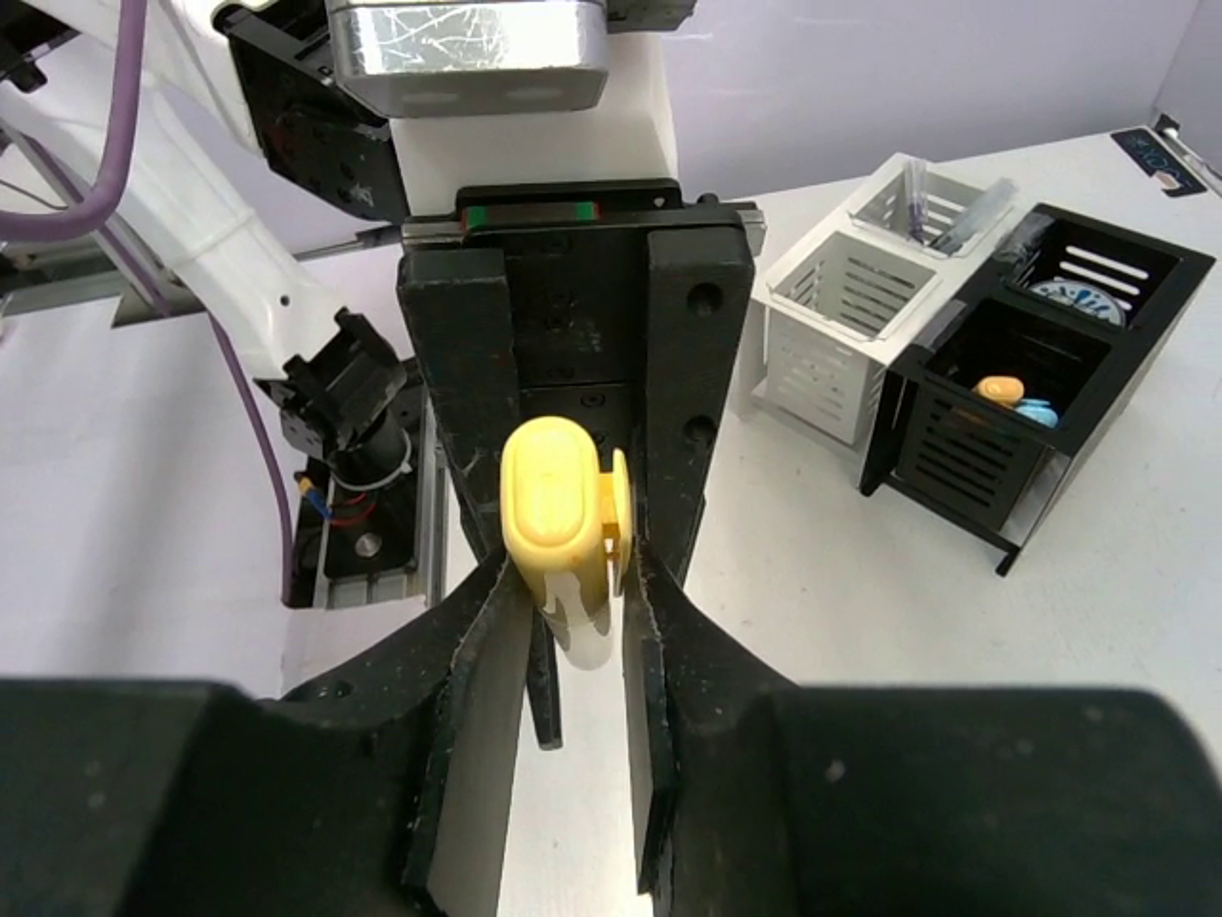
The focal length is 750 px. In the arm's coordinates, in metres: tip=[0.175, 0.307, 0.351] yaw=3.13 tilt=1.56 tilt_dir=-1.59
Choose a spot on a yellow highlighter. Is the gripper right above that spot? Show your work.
Yellow highlighter: pixel (566, 514)
Spot straight below the gripper: (673, 877)
Offset right in the image ~ 0.005 m, ignoring height (the point only appears left of the landing spot because of the viewpoint)
Offset up in the image ~ -0.021 m, ignoring height (the point only appears above the landing spot because of the viewpoint)
Image right, in the arm's axes = (cos(yaw), sin(yaw)) = (cos(3.13), sin(3.13)) = (-1.000, 0.012)
Image up, in the arm's axes = (-sin(yaw), cos(yaw)) = (-0.012, -1.000)
Move = offset right * image right + offset up * image up = 0.005 * (-1.000, 0.012) + (-0.021) * (-0.012, -1.000) = (-0.005, 0.021) m
Goal = tip + move = (0.175, 0.307) + (-0.005, 0.021) = (0.170, 0.328) m
Length of the move = sqrt((-0.005)**2 + 0.021**2) = 0.022 m
Lined up (within 0.02 m)? 0.022 >= 0.02, so no
